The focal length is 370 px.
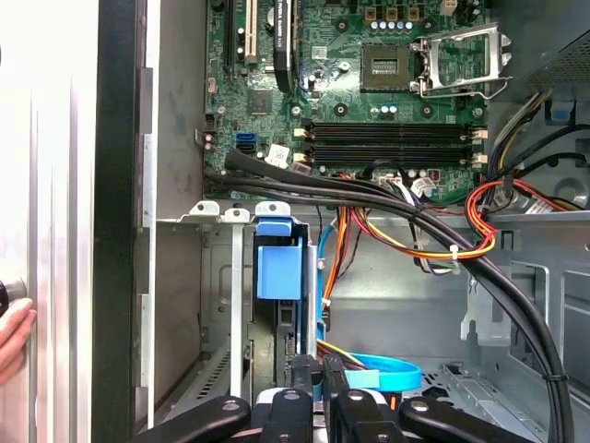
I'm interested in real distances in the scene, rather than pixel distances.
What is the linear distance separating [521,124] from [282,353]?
0.272 metres

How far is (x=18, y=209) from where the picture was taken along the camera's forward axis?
0.357 metres

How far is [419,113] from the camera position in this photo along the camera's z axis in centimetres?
31.9

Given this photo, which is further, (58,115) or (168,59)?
(58,115)

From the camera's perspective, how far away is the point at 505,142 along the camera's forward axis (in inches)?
12.00

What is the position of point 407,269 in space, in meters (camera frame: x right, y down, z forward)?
(0.104, 0.041, 0.338)

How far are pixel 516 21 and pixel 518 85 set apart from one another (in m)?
0.048

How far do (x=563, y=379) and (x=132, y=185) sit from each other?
244 millimetres

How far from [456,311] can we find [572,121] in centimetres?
20.0

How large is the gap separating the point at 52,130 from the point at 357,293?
33.6 centimetres

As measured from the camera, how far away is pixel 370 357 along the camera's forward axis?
22.8 centimetres

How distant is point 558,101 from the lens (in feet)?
1.060

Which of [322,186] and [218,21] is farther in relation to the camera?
[218,21]

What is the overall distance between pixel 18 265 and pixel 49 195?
76mm

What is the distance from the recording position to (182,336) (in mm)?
277

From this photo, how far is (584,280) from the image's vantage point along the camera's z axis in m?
0.206

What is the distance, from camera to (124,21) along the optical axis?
16.8 cm

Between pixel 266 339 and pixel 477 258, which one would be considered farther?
pixel 477 258

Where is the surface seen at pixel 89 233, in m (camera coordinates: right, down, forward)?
(-0.200, 0.008, 0.353)

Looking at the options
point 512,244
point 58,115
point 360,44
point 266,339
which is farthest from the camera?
point 58,115

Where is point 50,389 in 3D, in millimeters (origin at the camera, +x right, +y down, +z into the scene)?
(-241, 162, 354)

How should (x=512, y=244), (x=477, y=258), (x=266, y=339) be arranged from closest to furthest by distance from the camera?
(x=266, y=339) < (x=477, y=258) < (x=512, y=244)

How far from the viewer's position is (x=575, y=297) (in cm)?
21.2
